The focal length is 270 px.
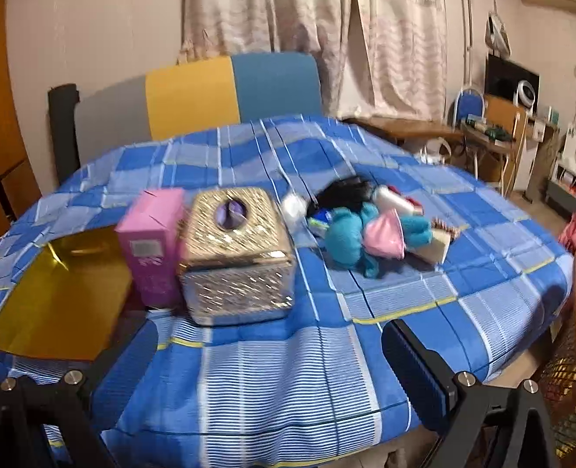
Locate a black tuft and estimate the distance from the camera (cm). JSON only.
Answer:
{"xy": [348, 191], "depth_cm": 48.5}

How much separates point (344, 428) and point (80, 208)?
78.2 cm

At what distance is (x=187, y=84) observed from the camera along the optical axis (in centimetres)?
93.2

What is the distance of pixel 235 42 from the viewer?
1020 millimetres

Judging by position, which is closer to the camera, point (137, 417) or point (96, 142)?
point (137, 417)

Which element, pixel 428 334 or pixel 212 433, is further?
pixel 428 334

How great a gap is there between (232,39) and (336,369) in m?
1.338

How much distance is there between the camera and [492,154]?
1569 millimetres

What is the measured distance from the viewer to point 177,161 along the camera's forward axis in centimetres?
74.3

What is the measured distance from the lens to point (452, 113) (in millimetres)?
1629

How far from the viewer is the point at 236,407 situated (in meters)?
0.212

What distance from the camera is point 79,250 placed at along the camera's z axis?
0.418 metres

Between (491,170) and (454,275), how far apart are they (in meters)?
1.956

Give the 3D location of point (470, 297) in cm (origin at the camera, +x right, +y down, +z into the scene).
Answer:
(26.4, 8.9, 31.4)

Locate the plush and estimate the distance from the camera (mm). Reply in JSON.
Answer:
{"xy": [348, 237], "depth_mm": 361}

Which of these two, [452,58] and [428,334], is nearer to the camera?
[428,334]

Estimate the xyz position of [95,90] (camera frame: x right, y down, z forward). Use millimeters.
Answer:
(-960, -745, 959)

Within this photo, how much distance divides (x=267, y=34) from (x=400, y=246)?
1.228 m

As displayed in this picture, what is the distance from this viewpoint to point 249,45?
1051mm
